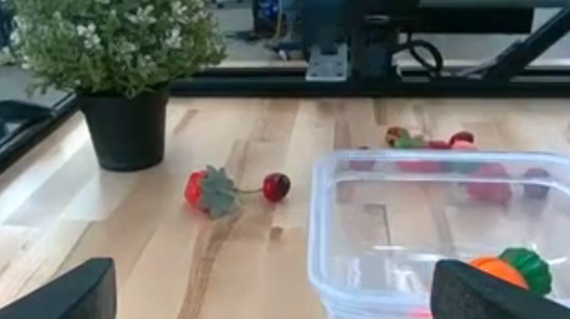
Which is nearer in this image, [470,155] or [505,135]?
[470,155]

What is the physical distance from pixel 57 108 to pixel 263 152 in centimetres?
24.8

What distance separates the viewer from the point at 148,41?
470 mm

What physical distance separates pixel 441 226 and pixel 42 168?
35.8 cm

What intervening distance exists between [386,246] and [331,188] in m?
0.06

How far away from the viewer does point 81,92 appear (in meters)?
0.50

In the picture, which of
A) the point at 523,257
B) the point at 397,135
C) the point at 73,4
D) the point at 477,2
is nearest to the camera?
the point at 523,257

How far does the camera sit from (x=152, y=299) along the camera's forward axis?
0.37 metres

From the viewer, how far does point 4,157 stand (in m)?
0.54

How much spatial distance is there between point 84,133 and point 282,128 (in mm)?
210

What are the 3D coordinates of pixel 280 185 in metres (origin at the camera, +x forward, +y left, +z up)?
(0.482, 0.005, -0.021)

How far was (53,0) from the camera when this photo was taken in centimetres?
45.3

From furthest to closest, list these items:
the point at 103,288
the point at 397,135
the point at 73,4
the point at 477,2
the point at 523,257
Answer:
the point at 477,2
the point at 397,135
the point at 73,4
the point at 523,257
the point at 103,288

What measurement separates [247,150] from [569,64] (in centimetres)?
40.7

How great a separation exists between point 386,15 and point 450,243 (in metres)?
0.37

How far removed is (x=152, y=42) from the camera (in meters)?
0.47

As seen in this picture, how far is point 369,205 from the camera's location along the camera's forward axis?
437 mm

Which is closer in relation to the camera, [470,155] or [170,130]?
[470,155]

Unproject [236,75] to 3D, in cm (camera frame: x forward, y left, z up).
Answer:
(73.0, 6.2, 10.3)

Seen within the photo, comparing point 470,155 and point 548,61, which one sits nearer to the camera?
point 470,155

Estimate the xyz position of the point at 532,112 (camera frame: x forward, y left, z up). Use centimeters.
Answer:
(64.5, -25.4, 4.9)

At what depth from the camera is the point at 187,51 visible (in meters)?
0.48

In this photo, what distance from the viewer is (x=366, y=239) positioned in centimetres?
40.7
